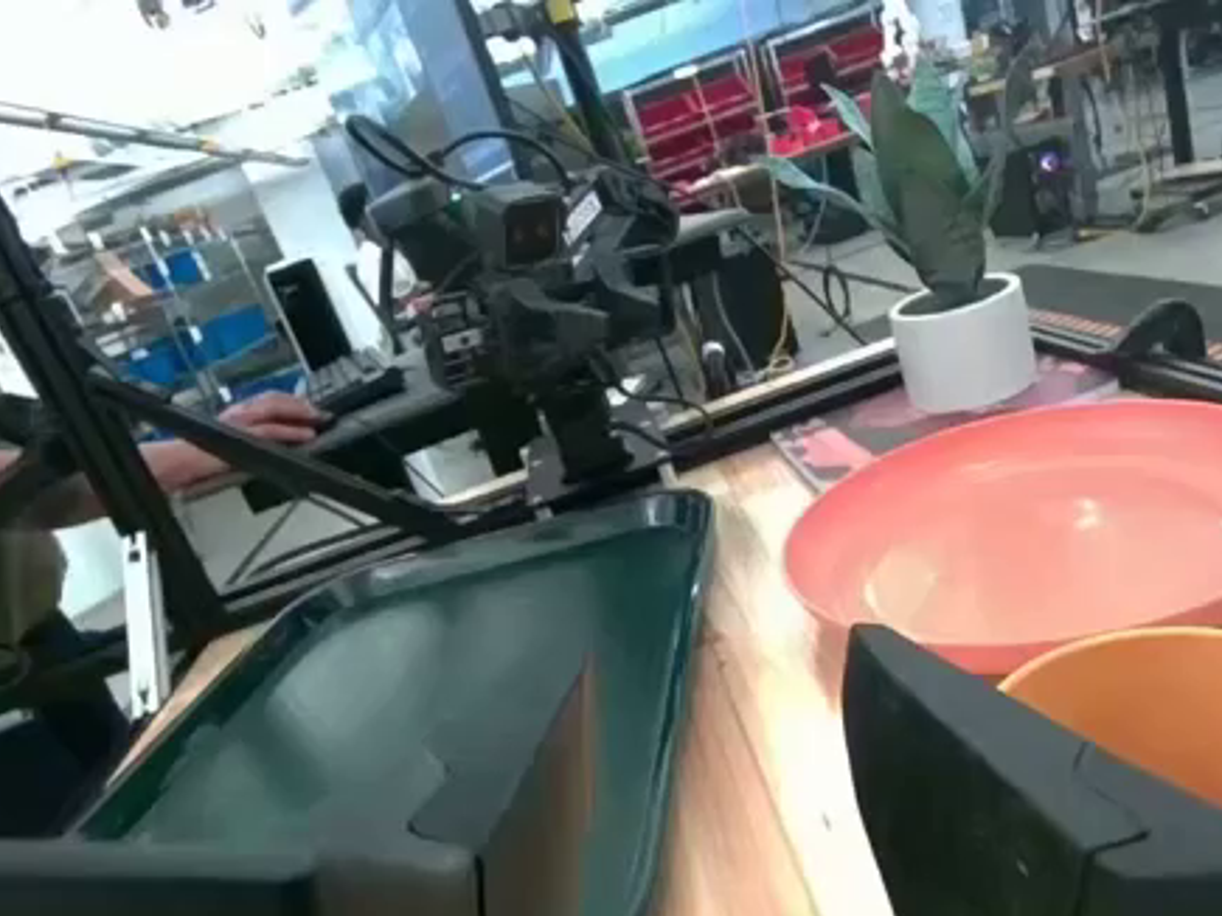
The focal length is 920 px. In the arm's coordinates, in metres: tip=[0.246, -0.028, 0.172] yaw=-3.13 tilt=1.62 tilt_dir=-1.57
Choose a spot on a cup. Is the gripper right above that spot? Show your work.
Cup: at (1214, 737)
Spot straight below the gripper: below the image
Error right in the image ≈ 0.100 m
Error up in the image ≈ 0.093 m
Image right, in the arm's axes = (cos(yaw), sin(yaw)) = (cos(-3.13), sin(-3.13)) = (-1.000, -0.012)
Image up, in the arm's axes = (-sin(yaw), cos(yaw)) = (0.012, -1.000)
Move = error right × image right + error up × image up = 0.100 × (-1.000, -0.012) + 0.093 × (0.012, -1.000) = (-0.099, -0.094) m
Target = tip + move = (0.246, -0.028) + (-0.099, -0.094) = (0.147, -0.122) m
Distance to move = √((-0.099)² + (-0.094)²) = 0.137 m
Lined up (within 0.02 m)? 0.137 ≥ 0.02, so no
